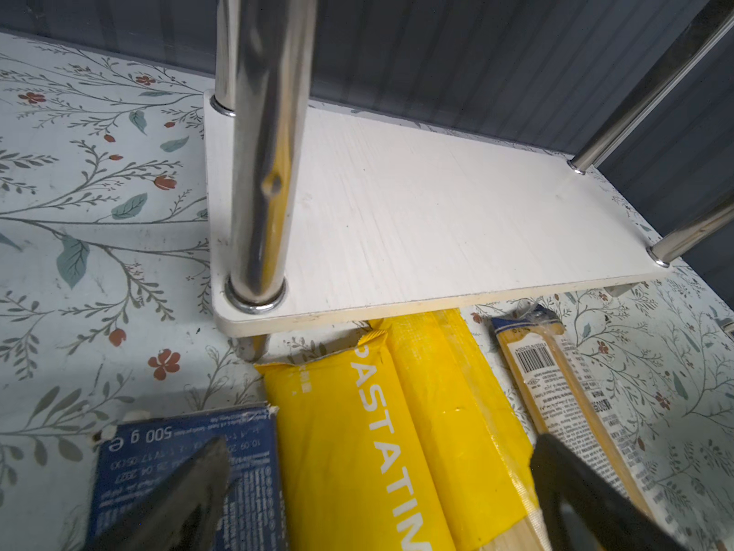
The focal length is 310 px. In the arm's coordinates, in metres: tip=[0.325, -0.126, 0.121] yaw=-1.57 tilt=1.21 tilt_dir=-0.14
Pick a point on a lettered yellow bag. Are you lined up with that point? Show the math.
Lettered yellow bag: at (345, 453)
Where the gripper would land if it went straight down: (323, 493)
Error right in the image ≈ 0.009 m
Error up in the image ≈ 0.017 m
Image right, in the arm's axes = (cos(yaw), sin(yaw)) = (cos(-1.57), sin(-1.57)) = (0.001, -1.000)
Image up, in the arm's axes = (-sin(yaw), cos(yaw)) = (1.000, 0.001)
Move = error right × image right + error up × image up = 0.009 × (0.001, -1.000) + 0.017 × (1.000, 0.001) = (0.017, -0.009) m
Target = tip + move = (0.325, -0.126) + (0.017, -0.009) = (0.342, -0.135) m
Length of the move = √(0.017² + (-0.009)²) = 0.019 m
Lined up (within 0.02 m)? 0.019 < 0.02, so yes
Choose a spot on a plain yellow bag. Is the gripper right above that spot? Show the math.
Plain yellow bag: at (455, 405)
Where the gripper would land if it went straight down: (323, 493)
Error right in the image ≈ 0.083 m
Error up in the image ≈ 0.050 m
Image right, in the arm's axes = (cos(yaw), sin(yaw)) = (cos(-1.57), sin(-1.57)) = (0.001, -1.000)
Image up, in the arm's axes = (-sin(yaw), cos(yaw)) = (1.000, 0.001)
Move = error right × image right + error up × image up = 0.083 × (0.001, -1.000) + 0.050 × (1.000, 0.001) = (0.050, -0.083) m
Target = tip + move = (0.325, -0.126) + (0.050, -0.083) = (0.375, -0.209) m
Length of the move = √(0.050² + (-0.083)²) = 0.097 m
Lined up (within 0.02 m)? 0.097 ≥ 0.02, so no
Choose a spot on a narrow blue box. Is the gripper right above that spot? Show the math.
Narrow blue box: at (188, 443)
Where the gripper would land if it went straight down: (323, 493)
Error right in the image ≈ -0.065 m
Error up in the image ≈ 0.014 m
Image right, in the arm's axes = (cos(yaw), sin(yaw)) = (cos(-1.57), sin(-1.57)) = (0.001, -1.000)
Image up, in the arm's axes = (-sin(yaw), cos(yaw)) = (1.000, 0.001)
Move = error right × image right + error up × image up = -0.065 × (0.001, -1.000) + 0.014 × (1.000, 0.001) = (0.014, 0.065) m
Target = tip + move = (0.325, -0.126) + (0.014, 0.065) = (0.339, -0.061) m
Length of the move = √(0.014² + 0.065²) = 0.066 m
Lined up (within 0.02 m)? 0.066 ≥ 0.02, so no
